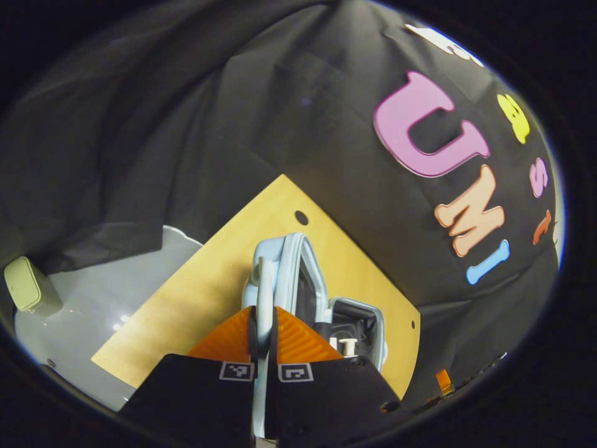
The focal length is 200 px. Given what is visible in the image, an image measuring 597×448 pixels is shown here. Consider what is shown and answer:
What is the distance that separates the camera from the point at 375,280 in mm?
700

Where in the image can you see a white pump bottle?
(348, 345)

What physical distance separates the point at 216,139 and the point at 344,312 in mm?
726

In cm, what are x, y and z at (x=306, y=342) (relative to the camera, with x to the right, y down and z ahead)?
(0.7, 7.2, 9.0)

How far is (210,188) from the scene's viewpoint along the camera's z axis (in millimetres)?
755

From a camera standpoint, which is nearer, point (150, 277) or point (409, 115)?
point (409, 115)

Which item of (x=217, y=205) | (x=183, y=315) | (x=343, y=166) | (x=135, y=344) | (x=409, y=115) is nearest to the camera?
(x=135, y=344)

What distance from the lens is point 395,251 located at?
701 millimetres

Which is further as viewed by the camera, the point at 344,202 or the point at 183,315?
the point at 344,202

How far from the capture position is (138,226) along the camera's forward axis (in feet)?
2.174

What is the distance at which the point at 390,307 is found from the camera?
2.208 feet

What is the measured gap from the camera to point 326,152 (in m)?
0.568

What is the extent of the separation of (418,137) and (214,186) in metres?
0.758

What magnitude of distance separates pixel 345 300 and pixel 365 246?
0.386 m

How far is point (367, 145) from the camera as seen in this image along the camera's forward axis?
20.12 inches

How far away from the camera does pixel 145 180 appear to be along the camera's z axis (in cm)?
55.0

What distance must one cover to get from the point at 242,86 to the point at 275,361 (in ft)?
2.324

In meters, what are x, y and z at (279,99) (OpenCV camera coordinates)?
(-0.040, -0.423, 0.489)
